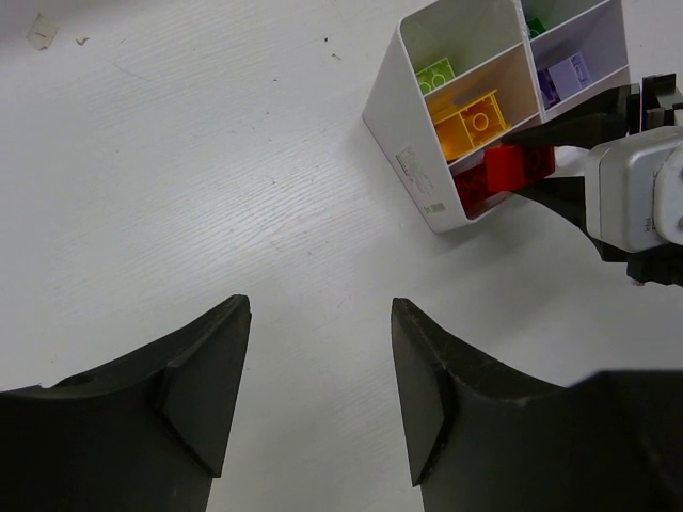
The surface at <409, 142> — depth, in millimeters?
Approximately 338 millimeters
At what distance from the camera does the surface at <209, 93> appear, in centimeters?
Approximately 38.8 centimeters
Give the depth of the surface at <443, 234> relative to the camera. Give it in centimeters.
Approximately 40.5 centimeters
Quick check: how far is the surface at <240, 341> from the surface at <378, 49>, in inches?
Approximately 14.6 inches
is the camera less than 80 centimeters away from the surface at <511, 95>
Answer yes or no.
Yes
